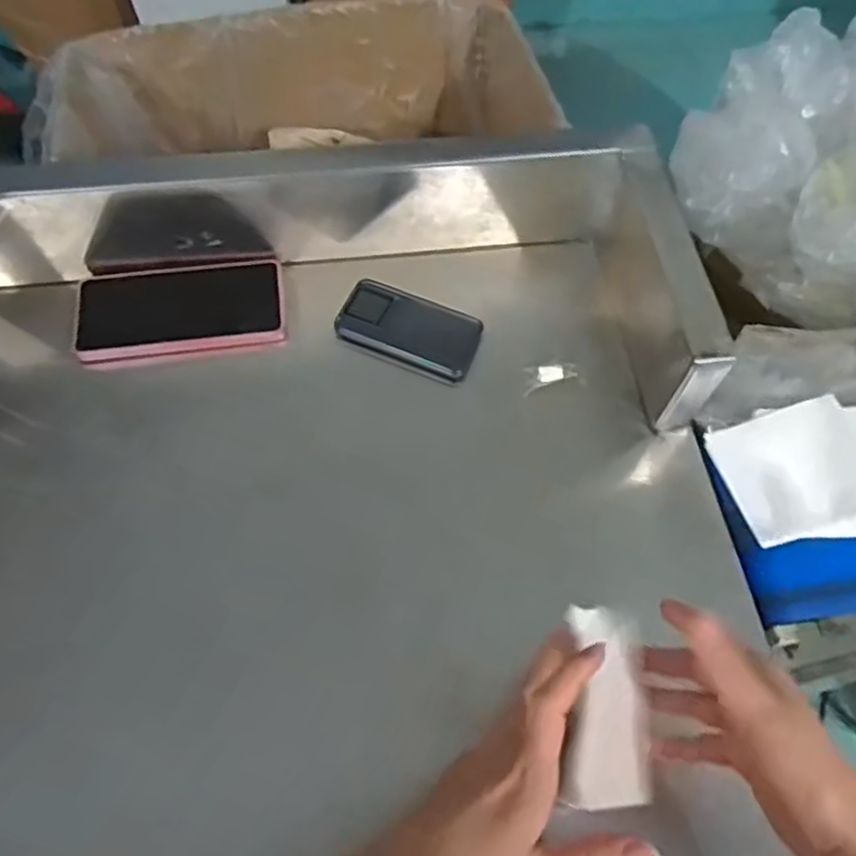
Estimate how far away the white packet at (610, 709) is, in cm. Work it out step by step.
Edges: (612, 609), (603, 812)
Physical span ≈ 10.6 cm
Span in the image = √((612 - 603)² + (812 - 609)²) = 203 px
Focal length ≈ 710 px
Distance = focal length · physical span / span in the image = 710 · 10.6 / 203 = 37.1 cm
